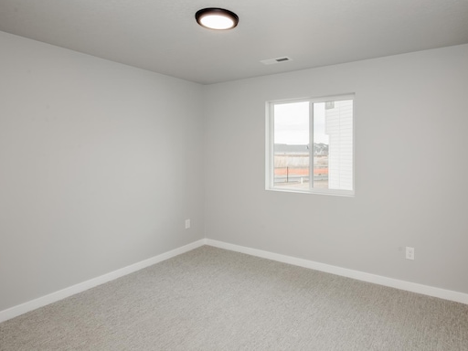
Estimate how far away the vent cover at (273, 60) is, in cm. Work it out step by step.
Edge pixels: (261, 63), (290, 58)
True size ≈ 32.3 cm
Size in the image = √((290 - 261)² + (63 - 58)²) = 29 px
Focal length ≈ 310 px
Depth = focal length × true size / size in the image = 310 × 32.3 / 29 = 345.3 cm
